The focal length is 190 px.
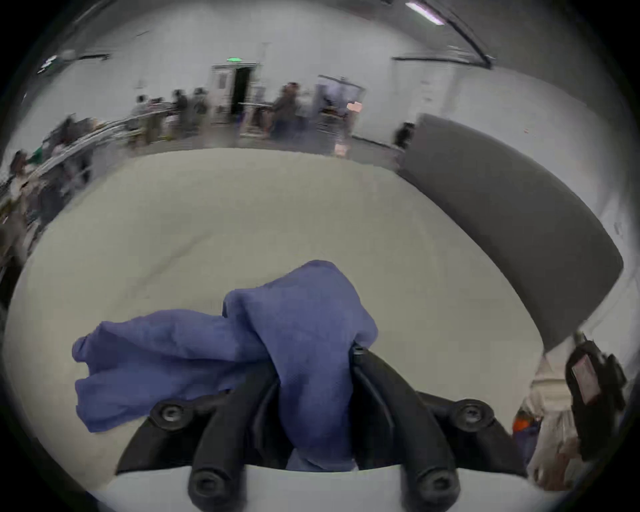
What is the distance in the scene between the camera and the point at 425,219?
2.386 ft

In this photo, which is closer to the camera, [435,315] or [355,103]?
[435,315]

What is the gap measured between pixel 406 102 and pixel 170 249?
9014 mm

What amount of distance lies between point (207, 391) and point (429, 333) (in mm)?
394

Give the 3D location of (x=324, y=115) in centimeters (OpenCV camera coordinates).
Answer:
(14.0, -508.5, 558.9)

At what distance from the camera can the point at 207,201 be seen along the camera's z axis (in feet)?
1.559

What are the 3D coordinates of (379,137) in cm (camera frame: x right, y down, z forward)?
(246.9, -495.0, 662.7)

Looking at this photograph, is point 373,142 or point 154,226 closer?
point 154,226

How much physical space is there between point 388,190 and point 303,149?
322.4 cm

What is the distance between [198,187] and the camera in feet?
1.734

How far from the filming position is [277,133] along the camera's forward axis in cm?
380.3

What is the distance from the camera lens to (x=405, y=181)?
3.804 ft

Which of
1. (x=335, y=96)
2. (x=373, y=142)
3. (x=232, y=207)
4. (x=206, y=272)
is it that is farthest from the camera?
(x=373, y=142)

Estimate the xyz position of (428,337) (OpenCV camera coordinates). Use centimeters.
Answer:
(21.4, 16.0, 31.4)

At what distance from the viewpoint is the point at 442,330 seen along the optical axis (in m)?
0.331

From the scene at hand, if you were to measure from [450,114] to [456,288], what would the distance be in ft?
27.370

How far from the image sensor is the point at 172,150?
91.92 inches

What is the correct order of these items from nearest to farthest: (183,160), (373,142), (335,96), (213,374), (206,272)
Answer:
(213,374), (206,272), (183,160), (335,96), (373,142)

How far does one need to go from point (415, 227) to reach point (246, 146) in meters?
3.393

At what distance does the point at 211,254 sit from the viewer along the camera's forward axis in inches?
13.58

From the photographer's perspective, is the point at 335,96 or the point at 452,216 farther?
the point at 335,96

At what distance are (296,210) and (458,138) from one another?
938 millimetres

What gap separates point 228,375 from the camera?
194mm
